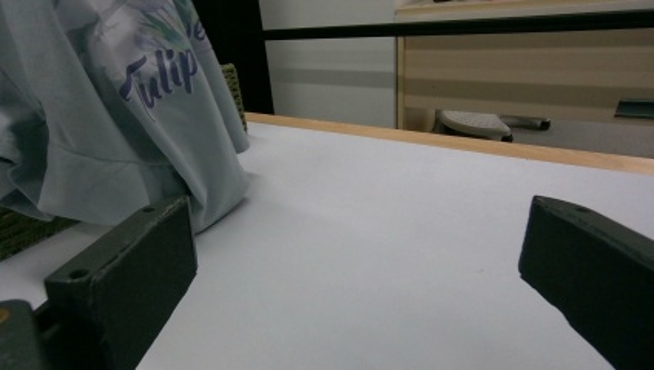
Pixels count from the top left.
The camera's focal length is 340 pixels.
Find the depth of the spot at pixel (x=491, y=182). Approximately 37.1 centimetres.
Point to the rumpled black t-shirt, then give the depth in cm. Not found.
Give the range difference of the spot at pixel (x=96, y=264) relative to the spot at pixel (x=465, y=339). Approximately -15.4 centimetres.
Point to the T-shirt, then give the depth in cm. (x=114, y=116), 26.9 centimetres
